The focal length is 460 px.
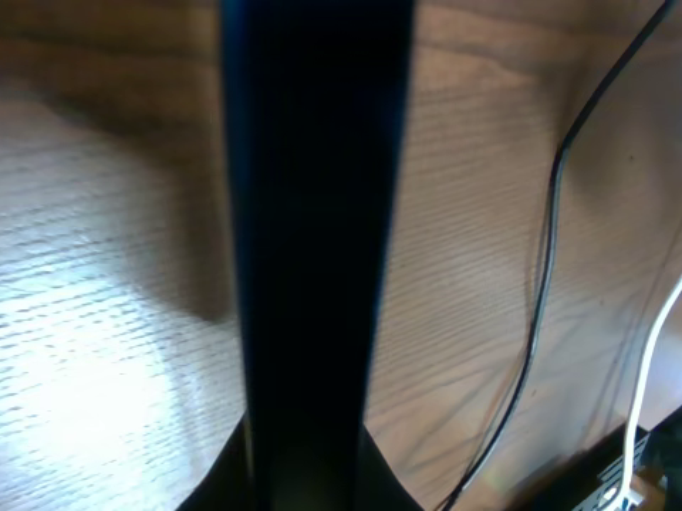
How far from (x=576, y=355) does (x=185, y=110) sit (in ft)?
1.194

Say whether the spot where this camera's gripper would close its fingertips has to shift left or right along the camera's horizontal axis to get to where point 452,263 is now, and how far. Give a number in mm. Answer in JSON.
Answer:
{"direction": "right", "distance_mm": 66}

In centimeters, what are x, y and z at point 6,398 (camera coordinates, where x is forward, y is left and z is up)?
(13.8, 10.7, -4.6)

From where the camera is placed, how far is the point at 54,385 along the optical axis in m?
0.146

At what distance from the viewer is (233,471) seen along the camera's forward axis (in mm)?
63

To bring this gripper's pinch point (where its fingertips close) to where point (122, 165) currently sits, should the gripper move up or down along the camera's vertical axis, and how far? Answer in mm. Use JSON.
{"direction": "up", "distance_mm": 61}

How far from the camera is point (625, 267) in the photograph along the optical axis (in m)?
0.374

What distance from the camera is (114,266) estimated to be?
143 millimetres

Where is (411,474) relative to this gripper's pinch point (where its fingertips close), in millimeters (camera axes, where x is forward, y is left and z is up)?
(212, -54, -110)

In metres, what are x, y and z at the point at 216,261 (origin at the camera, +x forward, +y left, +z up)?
(0.164, 0.045, -0.002)

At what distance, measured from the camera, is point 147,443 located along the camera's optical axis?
176 mm

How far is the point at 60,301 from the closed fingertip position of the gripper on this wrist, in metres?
0.092

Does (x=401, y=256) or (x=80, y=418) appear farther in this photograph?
(x=401, y=256)

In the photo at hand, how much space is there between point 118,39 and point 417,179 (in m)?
0.130

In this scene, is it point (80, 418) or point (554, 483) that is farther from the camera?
point (554, 483)

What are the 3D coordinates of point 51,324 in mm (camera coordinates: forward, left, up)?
(138, 91, -22)

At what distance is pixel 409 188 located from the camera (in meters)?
0.207

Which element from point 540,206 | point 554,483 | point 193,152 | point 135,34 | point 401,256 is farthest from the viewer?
point 554,483

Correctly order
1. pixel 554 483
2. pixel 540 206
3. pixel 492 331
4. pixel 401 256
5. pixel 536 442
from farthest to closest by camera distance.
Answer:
pixel 554 483 → pixel 536 442 → pixel 492 331 → pixel 540 206 → pixel 401 256

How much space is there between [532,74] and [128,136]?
187 millimetres

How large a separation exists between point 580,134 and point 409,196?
127 millimetres

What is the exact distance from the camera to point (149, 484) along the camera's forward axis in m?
0.184

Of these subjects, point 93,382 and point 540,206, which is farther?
point 540,206

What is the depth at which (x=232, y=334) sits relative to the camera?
18.0cm

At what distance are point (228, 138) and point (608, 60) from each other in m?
0.222

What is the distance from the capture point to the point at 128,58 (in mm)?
124
